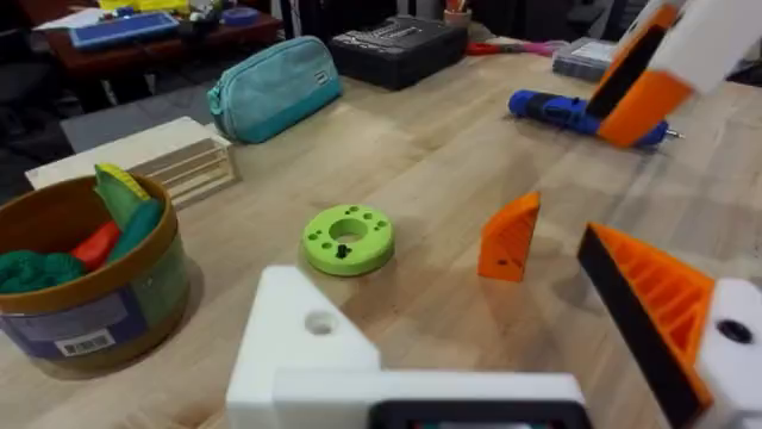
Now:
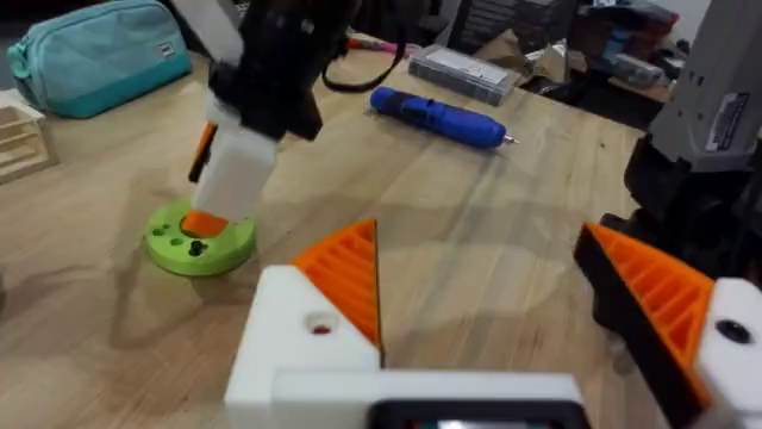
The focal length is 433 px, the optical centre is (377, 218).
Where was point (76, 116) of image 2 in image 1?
[254, 141]
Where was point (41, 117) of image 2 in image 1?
[229, 144]
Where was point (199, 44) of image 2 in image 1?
[347, 69]
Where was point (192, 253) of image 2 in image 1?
[338, 255]
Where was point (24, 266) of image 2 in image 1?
[217, 263]
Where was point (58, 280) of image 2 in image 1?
[240, 275]
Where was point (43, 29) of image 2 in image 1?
[231, 73]
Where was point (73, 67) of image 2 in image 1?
[251, 101]
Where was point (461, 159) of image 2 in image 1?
[611, 159]
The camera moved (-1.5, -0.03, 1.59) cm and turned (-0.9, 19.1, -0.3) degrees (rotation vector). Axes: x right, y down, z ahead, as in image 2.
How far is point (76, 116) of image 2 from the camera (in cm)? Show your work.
Same point in image 1: (254, 141)
Lens distortion: small
Without the rotation = (254, 141) rotated by (0.9, -19.1, 0.3) degrees = (74, 119)
Disparity in y = 119 - 116 = 3 px, too small to triangulate
Depth ≈ 49.5 cm
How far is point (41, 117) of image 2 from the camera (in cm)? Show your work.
Same point in image 1: (229, 144)
Lens distortion: small
Without the rotation = (229, 144) rotated by (0.9, -19.1, 0.3) degrees = (39, 120)
Disparity in y = 120 - 117 = 3 px, too small to triangulate
Depth ≈ 39.8 cm
